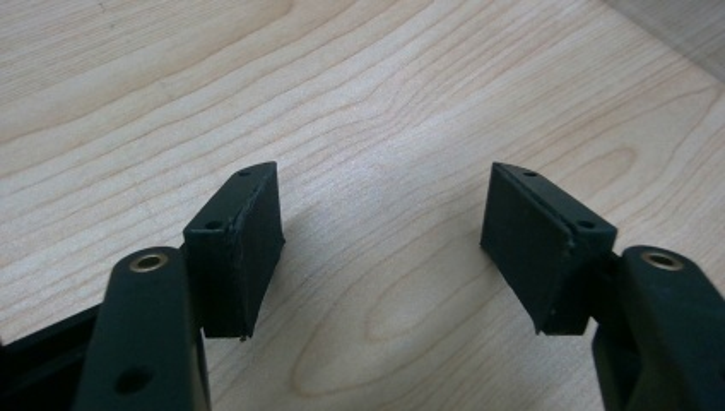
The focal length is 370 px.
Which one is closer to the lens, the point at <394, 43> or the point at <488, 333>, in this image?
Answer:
point at <488, 333>
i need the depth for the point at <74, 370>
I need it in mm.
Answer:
61
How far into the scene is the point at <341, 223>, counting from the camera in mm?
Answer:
111
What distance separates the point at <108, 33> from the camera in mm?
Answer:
140
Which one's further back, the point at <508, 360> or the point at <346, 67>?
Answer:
point at <346, 67>
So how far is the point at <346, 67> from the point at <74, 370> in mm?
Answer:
117
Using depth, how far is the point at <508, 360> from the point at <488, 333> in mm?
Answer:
8
